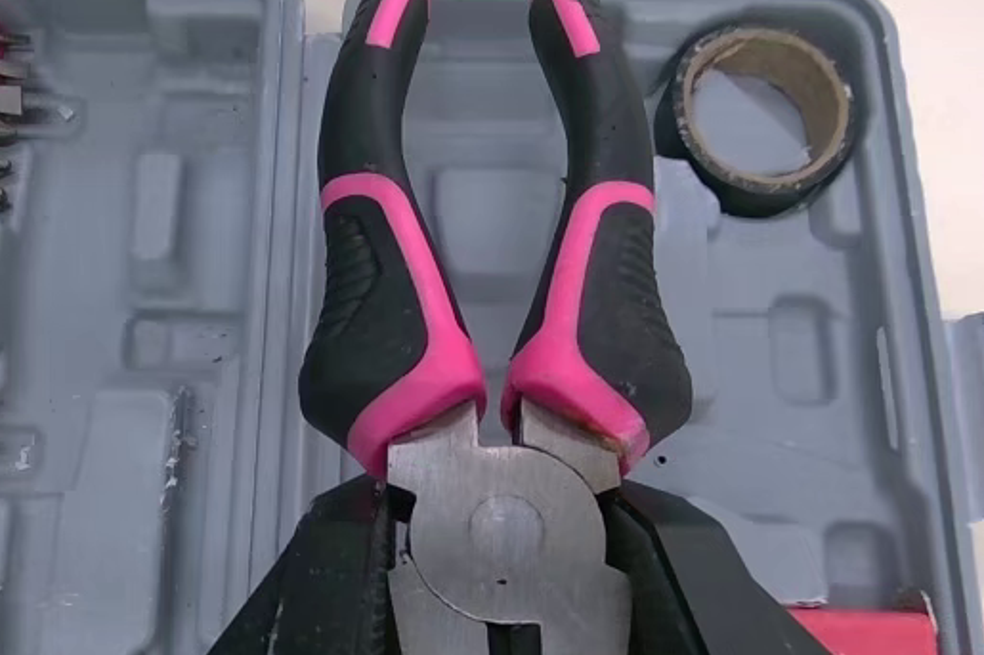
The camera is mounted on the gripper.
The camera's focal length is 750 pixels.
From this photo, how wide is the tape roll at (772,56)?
4.1 cm
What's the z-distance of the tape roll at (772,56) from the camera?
16.2 cm
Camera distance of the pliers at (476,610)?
7.7 cm
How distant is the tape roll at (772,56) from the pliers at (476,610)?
15.0 cm
